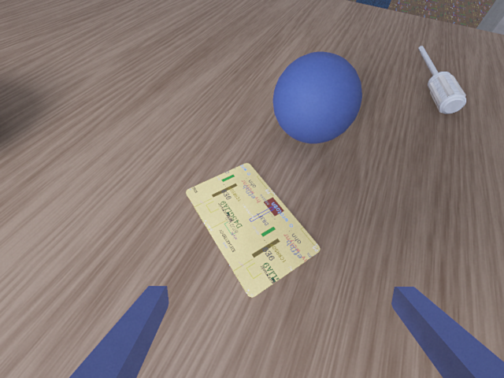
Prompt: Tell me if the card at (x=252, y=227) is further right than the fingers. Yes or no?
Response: no

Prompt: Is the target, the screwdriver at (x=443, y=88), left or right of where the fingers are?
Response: right

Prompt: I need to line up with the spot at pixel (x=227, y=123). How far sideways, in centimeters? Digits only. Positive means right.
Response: -3.4

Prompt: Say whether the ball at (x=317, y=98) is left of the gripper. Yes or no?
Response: no

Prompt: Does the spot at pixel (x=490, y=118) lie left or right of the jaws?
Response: right

